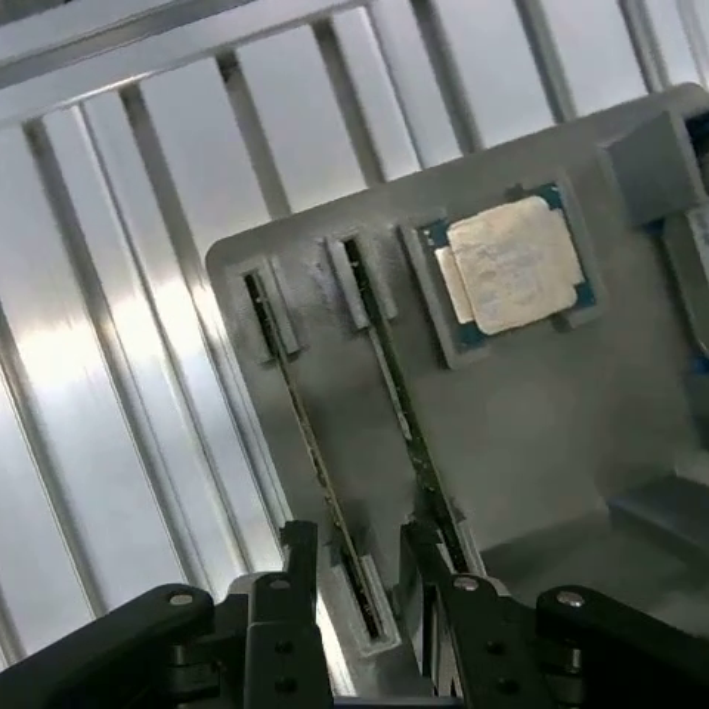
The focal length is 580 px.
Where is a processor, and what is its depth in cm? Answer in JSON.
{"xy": [510, 268], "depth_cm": 20.9}
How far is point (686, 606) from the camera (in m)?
0.229
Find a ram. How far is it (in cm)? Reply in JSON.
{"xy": [306, 443], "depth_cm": 22.2}
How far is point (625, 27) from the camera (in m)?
0.230
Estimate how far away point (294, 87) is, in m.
0.227
